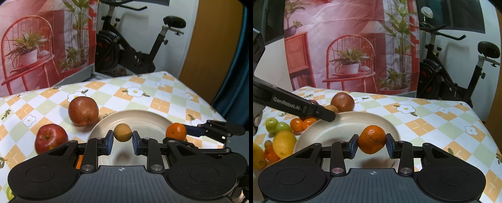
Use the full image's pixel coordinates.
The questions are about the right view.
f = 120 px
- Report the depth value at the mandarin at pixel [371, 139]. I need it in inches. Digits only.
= 5.0
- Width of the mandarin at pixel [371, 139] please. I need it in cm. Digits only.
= 3.1
